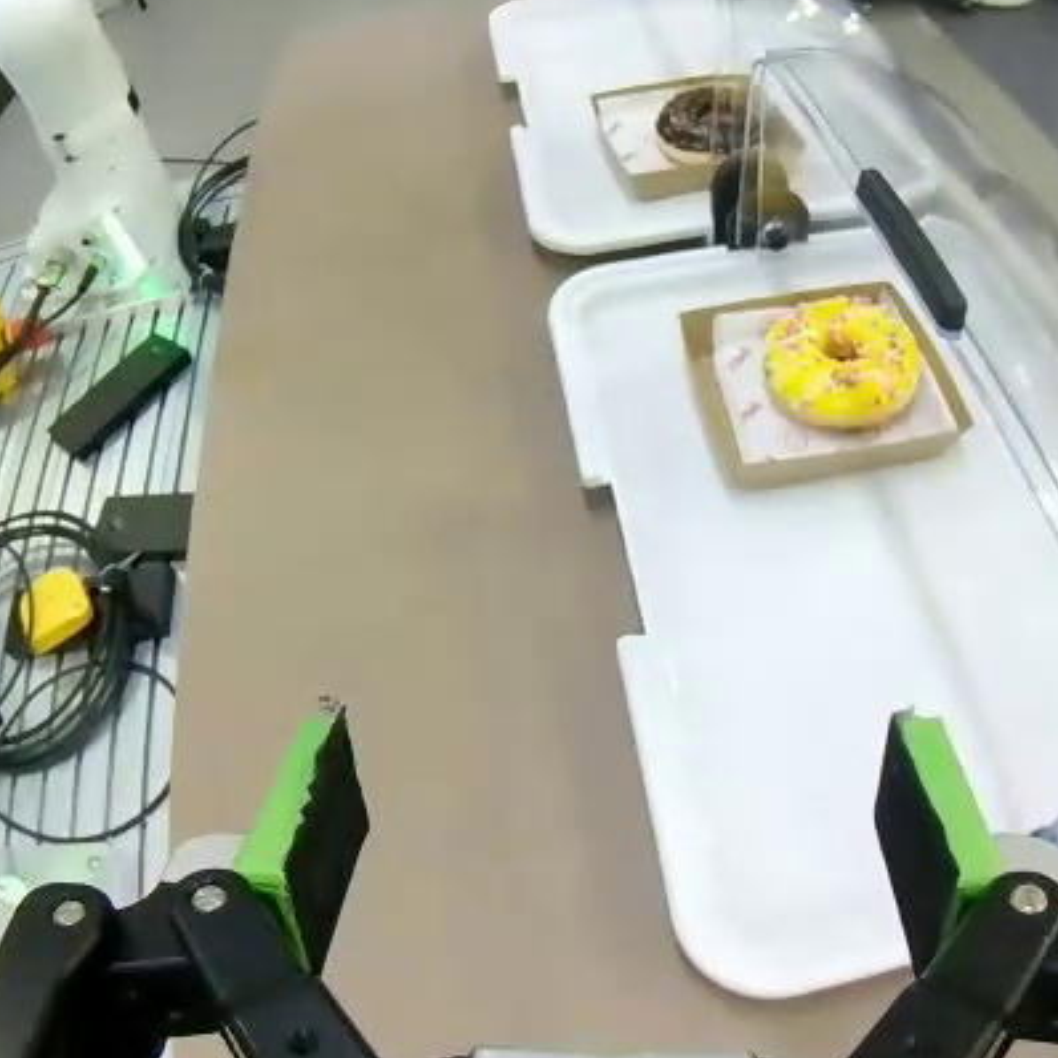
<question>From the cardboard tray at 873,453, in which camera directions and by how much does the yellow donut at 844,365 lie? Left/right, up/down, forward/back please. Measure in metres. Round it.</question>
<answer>left 0.01 metres / up 0.05 metres / forward 0.02 metres</answer>
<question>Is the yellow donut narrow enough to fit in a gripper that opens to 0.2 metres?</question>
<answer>yes</answer>
